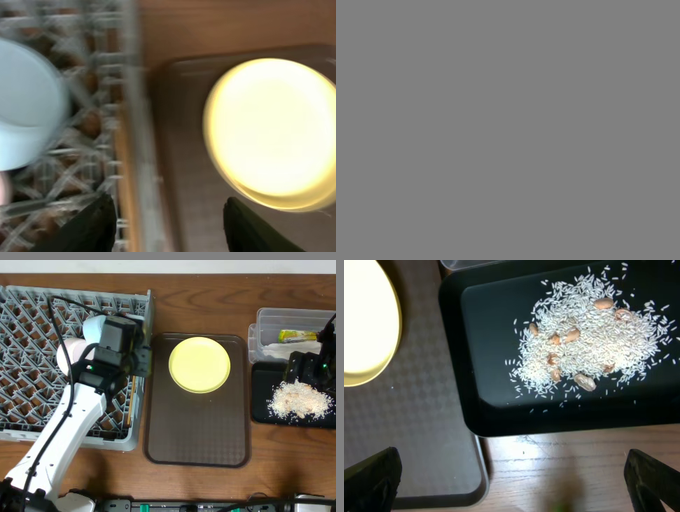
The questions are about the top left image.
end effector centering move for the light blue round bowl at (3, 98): left: 12.4 cm, then up: 1.6 cm
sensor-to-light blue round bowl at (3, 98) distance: 16.9 cm
